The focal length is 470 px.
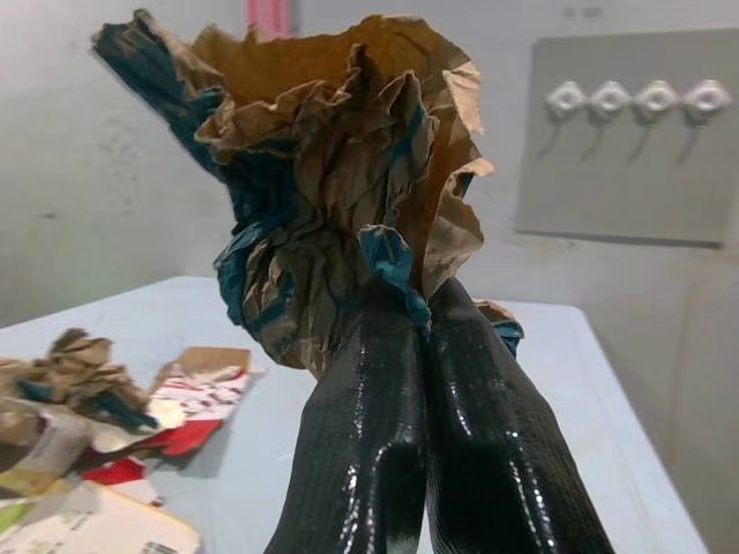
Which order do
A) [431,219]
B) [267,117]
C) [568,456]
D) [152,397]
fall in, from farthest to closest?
1. [152,397]
2. [267,117]
3. [431,219]
4. [568,456]

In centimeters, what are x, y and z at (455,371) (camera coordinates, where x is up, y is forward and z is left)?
(-1.4, 6.5, -1.2)

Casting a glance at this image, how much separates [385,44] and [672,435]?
0.872m

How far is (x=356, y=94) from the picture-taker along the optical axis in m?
0.104

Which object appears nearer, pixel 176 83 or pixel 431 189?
pixel 431 189

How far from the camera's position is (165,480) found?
31.9 centimetres

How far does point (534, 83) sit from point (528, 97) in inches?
0.85

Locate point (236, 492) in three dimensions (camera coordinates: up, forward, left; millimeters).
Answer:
(-148, 313, 89)

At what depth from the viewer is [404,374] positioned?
6.3cm

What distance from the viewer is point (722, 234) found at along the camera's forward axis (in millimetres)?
687

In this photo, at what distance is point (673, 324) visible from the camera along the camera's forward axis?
736 millimetres

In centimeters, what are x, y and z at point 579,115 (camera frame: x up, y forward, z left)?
(23.9, 70.8, -32.2)

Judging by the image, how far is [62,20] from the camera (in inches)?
35.06

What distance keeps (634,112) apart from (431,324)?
29.88 inches

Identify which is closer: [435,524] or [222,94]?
[435,524]

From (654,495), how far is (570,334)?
35.4 cm

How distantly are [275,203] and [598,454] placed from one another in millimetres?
351

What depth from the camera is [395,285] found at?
3.00 inches

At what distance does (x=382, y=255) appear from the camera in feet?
0.250

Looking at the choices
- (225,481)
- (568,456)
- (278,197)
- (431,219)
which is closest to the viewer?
(568,456)

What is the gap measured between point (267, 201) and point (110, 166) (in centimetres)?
94.1

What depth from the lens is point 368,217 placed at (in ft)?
0.378
